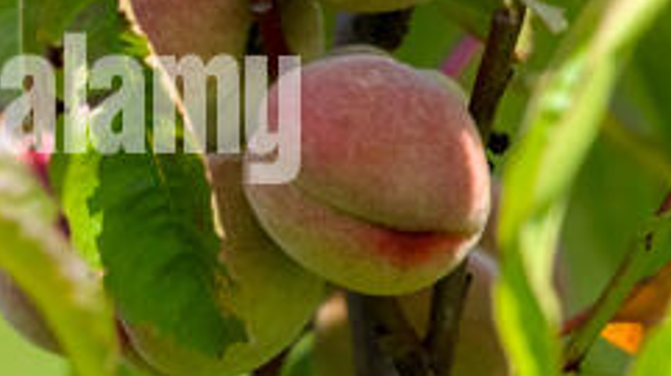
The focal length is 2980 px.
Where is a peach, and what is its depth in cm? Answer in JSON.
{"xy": [374, 174], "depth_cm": 68.4}
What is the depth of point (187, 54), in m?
0.721
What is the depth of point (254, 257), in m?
0.713
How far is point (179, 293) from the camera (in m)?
0.670
